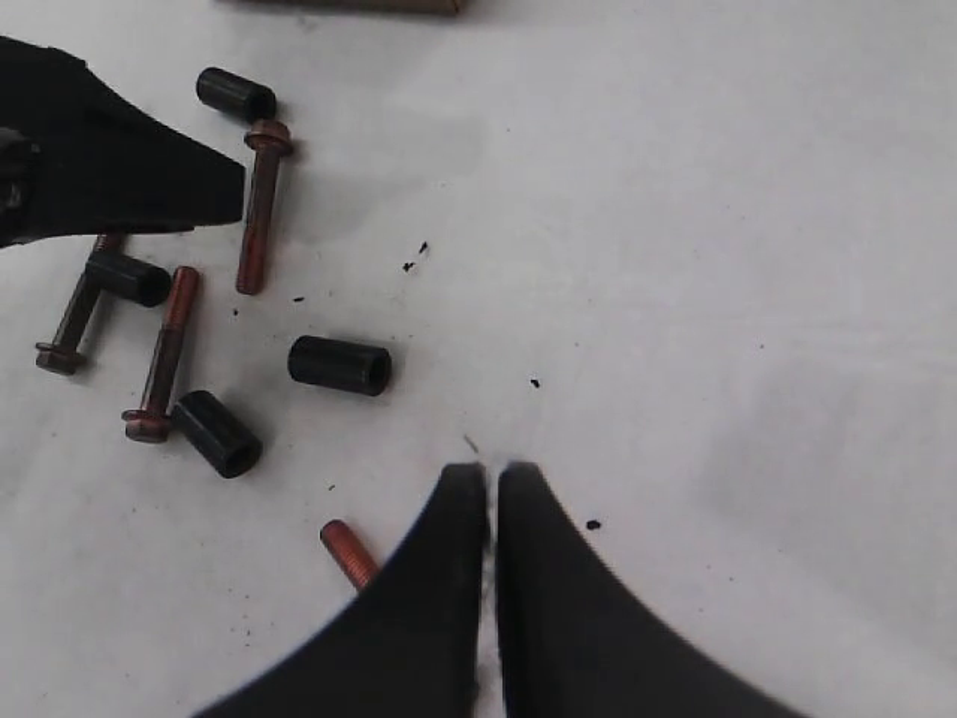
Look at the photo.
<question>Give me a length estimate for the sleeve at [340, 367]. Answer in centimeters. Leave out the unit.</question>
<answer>3.9</answer>
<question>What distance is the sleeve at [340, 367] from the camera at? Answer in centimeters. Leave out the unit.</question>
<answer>26.5</answer>
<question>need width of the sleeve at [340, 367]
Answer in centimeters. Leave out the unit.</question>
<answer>1.8</answer>
